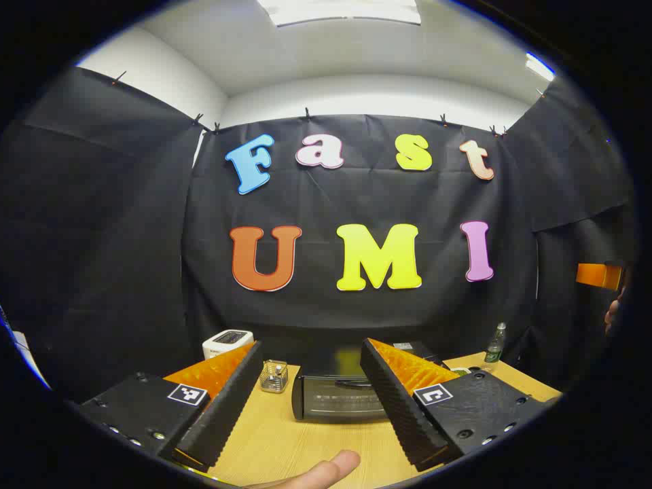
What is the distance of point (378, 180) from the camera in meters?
0.848

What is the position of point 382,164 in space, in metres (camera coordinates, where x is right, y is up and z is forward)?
(0.246, 0.393, 0.863)

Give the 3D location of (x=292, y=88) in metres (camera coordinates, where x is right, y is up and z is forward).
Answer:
(-0.215, 1.241, 1.129)

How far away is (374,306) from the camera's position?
2.401 feet

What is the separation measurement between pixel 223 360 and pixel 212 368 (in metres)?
0.012

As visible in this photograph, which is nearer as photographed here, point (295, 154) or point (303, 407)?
point (303, 407)

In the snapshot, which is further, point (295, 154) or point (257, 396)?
point (295, 154)

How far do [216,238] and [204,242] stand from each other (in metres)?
0.061

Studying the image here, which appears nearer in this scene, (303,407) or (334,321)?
(303,407)

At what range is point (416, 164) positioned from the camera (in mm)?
848

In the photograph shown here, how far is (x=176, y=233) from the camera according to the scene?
74.5 cm

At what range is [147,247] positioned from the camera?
59.5 cm

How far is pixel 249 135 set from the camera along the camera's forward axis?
0.921 meters

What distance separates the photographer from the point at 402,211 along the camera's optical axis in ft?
2.674

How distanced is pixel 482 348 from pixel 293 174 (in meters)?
1.198

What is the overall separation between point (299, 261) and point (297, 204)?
0.853 feet

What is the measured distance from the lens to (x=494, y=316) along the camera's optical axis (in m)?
0.679
